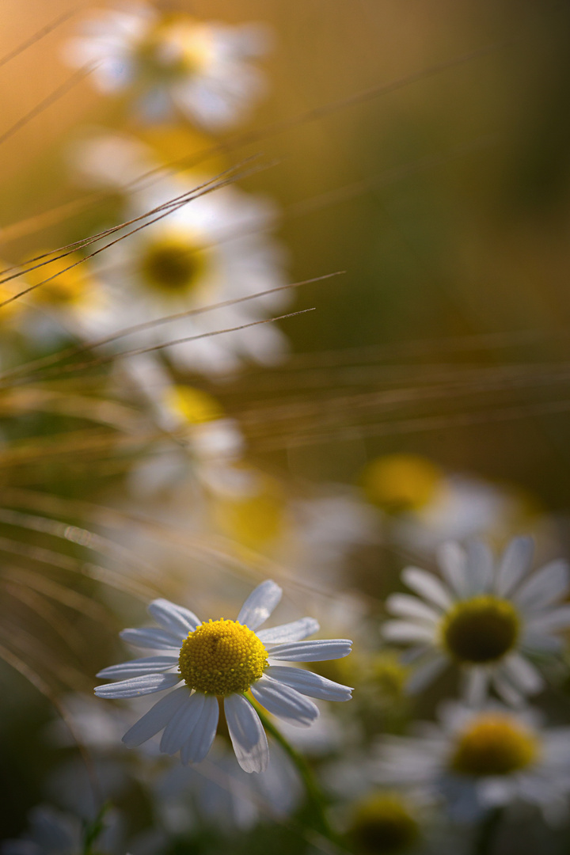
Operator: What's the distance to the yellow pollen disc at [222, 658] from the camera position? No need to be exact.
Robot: The yellow pollen disc at [222, 658] sits about 10 cm away.
